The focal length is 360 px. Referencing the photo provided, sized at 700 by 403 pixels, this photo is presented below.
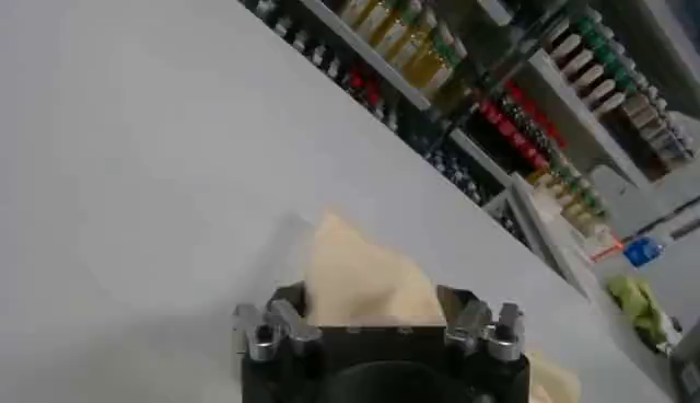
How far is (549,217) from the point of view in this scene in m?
1.15

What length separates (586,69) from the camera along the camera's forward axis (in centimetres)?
126.2

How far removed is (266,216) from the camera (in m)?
0.24

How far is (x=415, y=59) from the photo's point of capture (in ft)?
4.04

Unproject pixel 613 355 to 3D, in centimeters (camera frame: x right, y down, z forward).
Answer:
(46.2, 26.3, 63.2)

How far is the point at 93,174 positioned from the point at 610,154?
1.72m

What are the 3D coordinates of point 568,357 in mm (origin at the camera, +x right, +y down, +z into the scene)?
(285, 198, 470)

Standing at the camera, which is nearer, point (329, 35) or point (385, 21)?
point (385, 21)

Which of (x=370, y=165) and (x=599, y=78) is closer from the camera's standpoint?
(x=370, y=165)

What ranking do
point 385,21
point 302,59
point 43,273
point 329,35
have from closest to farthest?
1. point 43,273
2. point 302,59
3. point 385,21
4. point 329,35

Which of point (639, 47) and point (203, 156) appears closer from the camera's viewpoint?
point (203, 156)

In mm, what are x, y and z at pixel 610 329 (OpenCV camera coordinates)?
(552, 260, 760)

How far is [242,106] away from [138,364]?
0.729ft

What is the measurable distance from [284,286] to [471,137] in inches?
50.02

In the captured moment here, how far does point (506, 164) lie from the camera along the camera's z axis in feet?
4.68

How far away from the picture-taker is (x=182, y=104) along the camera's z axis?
253mm

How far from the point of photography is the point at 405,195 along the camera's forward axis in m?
0.43

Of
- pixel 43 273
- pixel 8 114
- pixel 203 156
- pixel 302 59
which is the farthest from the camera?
pixel 302 59

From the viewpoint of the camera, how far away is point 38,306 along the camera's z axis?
0.13 metres

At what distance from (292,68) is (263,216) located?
26.3cm

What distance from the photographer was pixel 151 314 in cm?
15.4

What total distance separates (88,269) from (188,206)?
0.209 feet

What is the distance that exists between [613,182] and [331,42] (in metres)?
1.51
